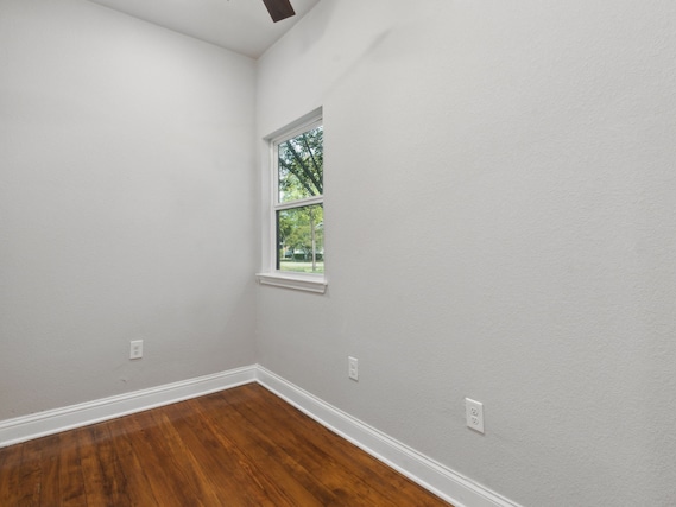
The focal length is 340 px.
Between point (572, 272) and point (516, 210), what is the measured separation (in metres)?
0.28

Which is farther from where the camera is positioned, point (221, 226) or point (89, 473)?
point (221, 226)

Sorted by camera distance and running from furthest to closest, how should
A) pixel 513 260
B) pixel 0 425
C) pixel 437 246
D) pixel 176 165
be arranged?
pixel 176 165 → pixel 0 425 → pixel 437 246 → pixel 513 260

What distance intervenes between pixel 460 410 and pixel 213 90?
8.90ft

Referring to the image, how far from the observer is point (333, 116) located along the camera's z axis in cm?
210

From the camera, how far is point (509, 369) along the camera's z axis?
133 cm

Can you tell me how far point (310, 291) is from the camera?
7.44ft

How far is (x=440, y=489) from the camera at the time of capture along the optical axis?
1.53 meters

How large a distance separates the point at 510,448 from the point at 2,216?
274 cm

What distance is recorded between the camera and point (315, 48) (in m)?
2.25

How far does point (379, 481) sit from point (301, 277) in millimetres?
1354

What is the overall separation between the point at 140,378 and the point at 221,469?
1023mm

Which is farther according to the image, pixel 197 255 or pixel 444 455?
pixel 197 255

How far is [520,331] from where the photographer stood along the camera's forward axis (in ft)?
4.22

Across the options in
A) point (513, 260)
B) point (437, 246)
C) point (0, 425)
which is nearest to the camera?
point (513, 260)

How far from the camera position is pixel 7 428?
1845mm

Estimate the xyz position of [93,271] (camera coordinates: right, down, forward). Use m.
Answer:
(-1.56, 0.11, 2.13)

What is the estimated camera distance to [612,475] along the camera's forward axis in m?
1.09

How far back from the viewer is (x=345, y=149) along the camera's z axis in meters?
2.01

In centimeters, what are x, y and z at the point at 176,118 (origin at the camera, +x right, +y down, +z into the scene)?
(-118, -99, 247)

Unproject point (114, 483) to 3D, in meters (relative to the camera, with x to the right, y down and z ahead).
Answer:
(-1.04, 1.07, 1.55)

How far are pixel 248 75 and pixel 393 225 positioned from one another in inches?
80.4

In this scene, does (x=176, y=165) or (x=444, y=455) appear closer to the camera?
(x=444, y=455)
